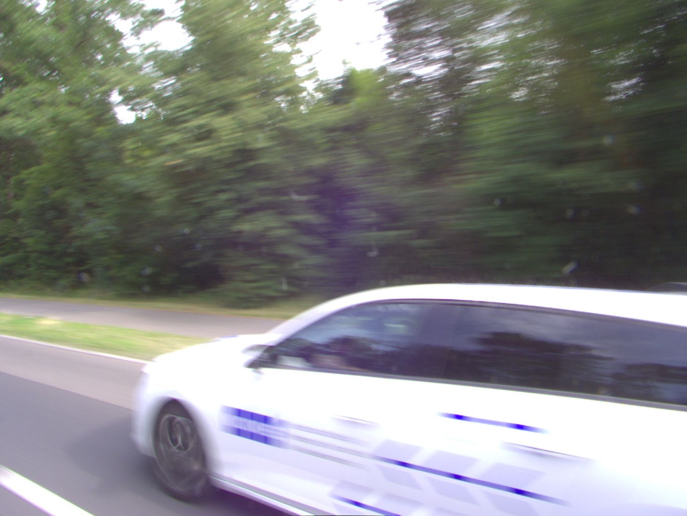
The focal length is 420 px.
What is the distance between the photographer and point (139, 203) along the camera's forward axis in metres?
20.8

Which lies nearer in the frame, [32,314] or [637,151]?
[637,151]

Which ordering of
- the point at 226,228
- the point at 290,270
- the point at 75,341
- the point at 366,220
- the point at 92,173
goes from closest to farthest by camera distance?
the point at 75,341, the point at 366,220, the point at 290,270, the point at 226,228, the point at 92,173

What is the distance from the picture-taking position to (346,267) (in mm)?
18826

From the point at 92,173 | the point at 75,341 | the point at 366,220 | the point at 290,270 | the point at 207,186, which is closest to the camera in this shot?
the point at 75,341

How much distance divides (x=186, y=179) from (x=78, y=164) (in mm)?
9830

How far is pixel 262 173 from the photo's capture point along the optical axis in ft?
48.9

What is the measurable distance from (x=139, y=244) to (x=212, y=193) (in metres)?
6.80

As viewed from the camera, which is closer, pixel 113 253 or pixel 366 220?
pixel 366 220

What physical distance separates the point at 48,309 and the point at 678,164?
63.8ft

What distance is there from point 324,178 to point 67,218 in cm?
1749

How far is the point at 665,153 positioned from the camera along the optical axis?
875cm

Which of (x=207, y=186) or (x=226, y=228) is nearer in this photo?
(x=207, y=186)

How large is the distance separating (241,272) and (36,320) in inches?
238

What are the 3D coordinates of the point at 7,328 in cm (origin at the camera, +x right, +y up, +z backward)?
(-884, -178, -1098)

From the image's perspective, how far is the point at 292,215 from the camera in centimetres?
1439

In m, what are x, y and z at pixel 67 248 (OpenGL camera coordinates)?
(-15.82, 0.53, -24.00)

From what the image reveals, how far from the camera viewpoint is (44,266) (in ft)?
89.9

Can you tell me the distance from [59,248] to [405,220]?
2093 centimetres

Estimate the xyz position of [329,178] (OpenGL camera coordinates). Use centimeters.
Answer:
(-73, 416, -2310)

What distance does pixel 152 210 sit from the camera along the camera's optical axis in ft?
57.8

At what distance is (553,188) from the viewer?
10.0m

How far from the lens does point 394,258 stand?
14615 millimetres
